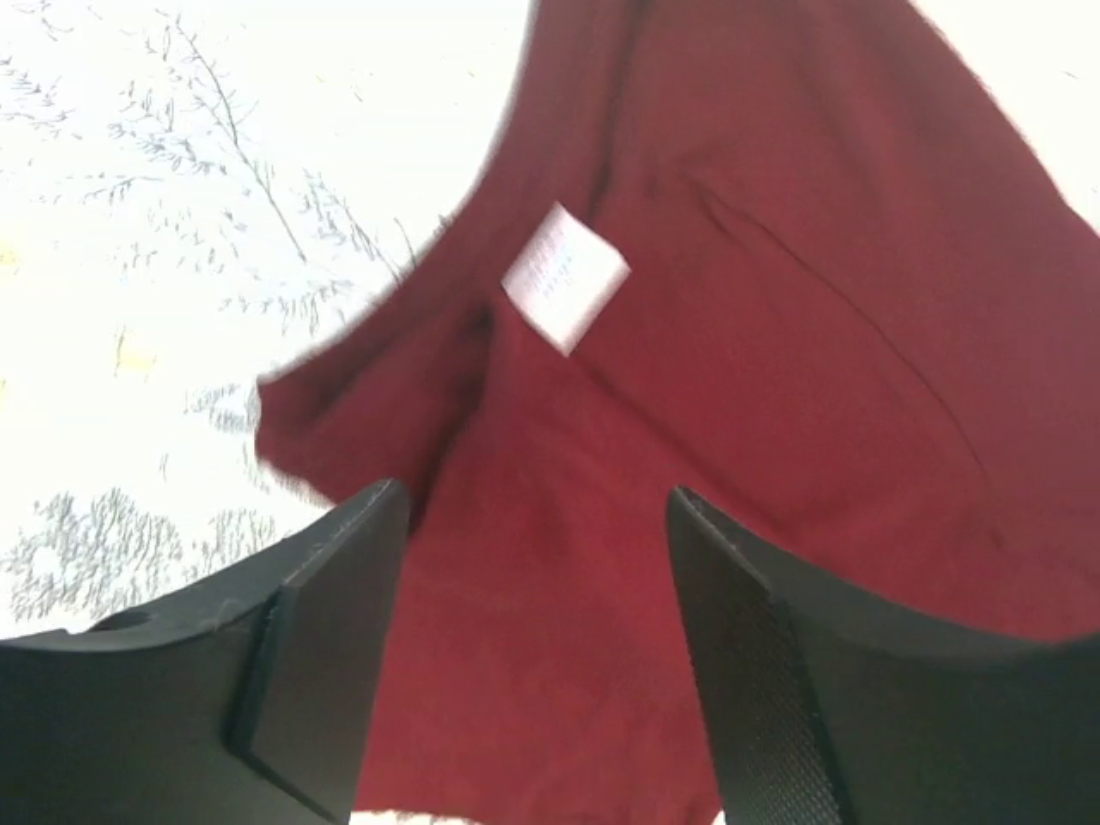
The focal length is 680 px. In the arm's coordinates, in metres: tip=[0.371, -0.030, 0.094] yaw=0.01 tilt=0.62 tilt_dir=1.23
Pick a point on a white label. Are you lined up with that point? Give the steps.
White label: pixel (568, 274)
Where the gripper would land, going straight down: (476, 406)
Error right in the picture ~ 0.023 m
Error up in the picture ~ 0.045 m
Picture right, in the arm's axes = (cos(yaw), sin(yaw)) = (cos(0.01), sin(0.01)) = (1.000, 0.010)
Picture up, in the arm's axes = (-sin(yaw), cos(yaw)) = (-0.010, 1.000)
Move = error right * picture right + error up * picture up = 0.023 * (1.000, 0.010) + 0.045 * (-0.010, 1.000) = (0.023, 0.045) m
Goal = tip + move = (0.371, -0.030) + (0.023, 0.045) = (0.394, 0.015) m
Distance to move = sqrt(0.023**2 + 0.045**2) = 0.051 m
Lined up (within 0.02 m)? 0.051 >= 0.02, so no
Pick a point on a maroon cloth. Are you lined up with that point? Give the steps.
Maroon cloth: pixel (846, 342)
Where the gripper would land, going straight down: (476, 406)
Error right in the picture ~ 0.134 m
Error up in the picture ~ 0.017 m
Picture right, in the arm's axes = (cos(yaw), sin(yaw)) = (cos(0.01), sin(0.01)) = (1.000, 0.010)
Picture up, in the arm's axes = (-sin(yaw), cos(yaw)) = (-0.010, 1.000)
Move = error right * picture right + error up * picture up = 0.134 * (1.000, 0.010) + 0.017 * (-0.010, 1.000) = (0.134, 0.018) m
Goal = tip + move = (0.371, -0.030) + (0.134, 0.018) = (0.505, -0.012) m
Distance to move = sqrt(0.134**2 + 0.018**2) = 0.135 m
Lined up (within 0.02 m)? 0.135 >= 0.02, so no
